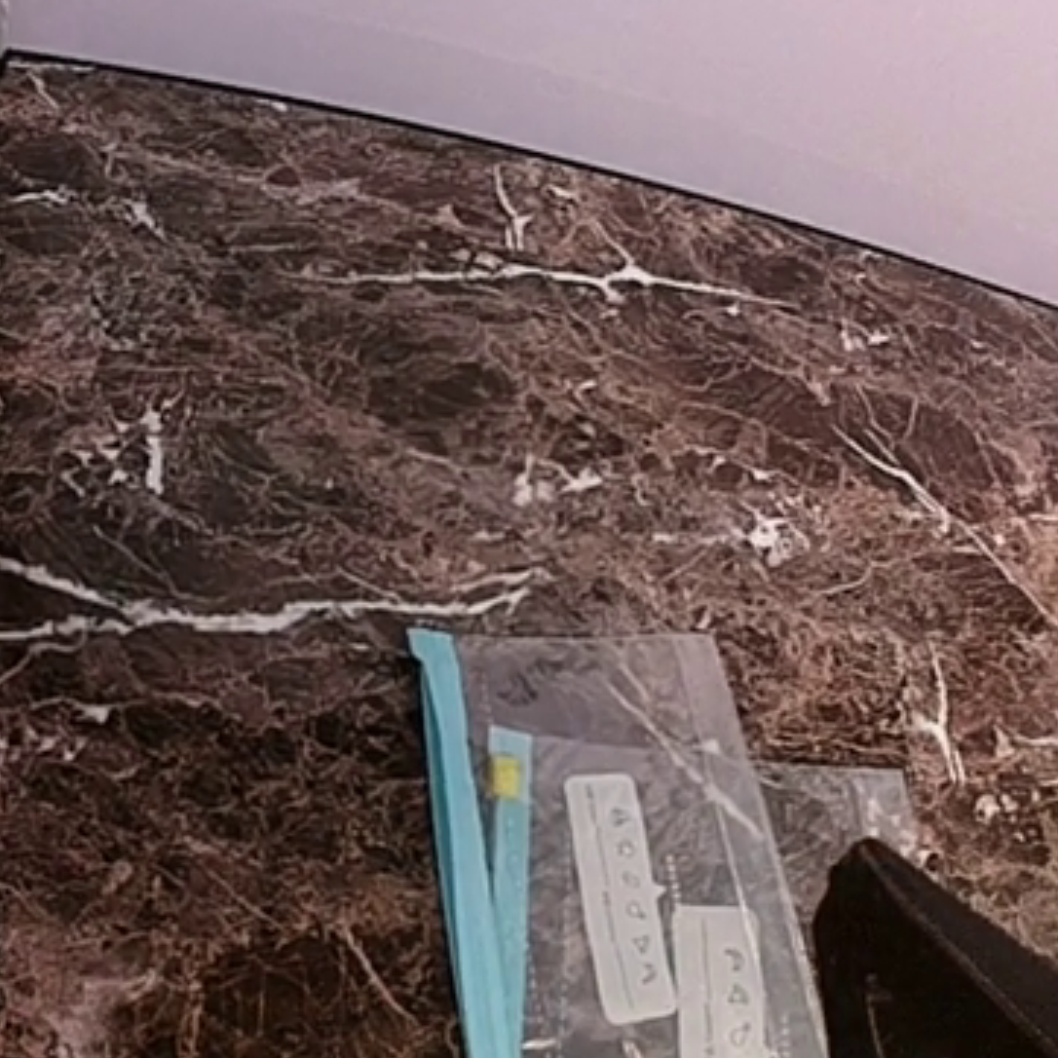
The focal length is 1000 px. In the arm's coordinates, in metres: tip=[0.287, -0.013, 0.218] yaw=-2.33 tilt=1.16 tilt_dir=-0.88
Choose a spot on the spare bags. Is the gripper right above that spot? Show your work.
Spare bags: pixel (641, 857)
Where the gripper would land: (209, 1047)
Offset right in the image ≈ 0.140 m
Offset up in the image ≈ 0.066 m
Image right, in the arm's axes = (cos(yaw), sin(yaw)) = (cos(-2.33), sin(-2.33)) = (-0.688, -0.725)
Image up, in the arm's axes = (-sin(yaw), cos(yaw)) = (0.725, -0.688)
Move = offset right × image right + offset up × image up = 0.140 × (-0.688, -0.725) + 0.066 × (0.725, -0.688) = (-0.048, -0.147) m
Goal = tip + move = (0.287, -0.013) + (-0.048, -0.147) = (0.239, -0.160) m
Distance to move = √((-0.048)² + (-0.147)²) = 0.155 m
Lined up (within 0.02 m)? 0.155 ≥ 0.02, so no
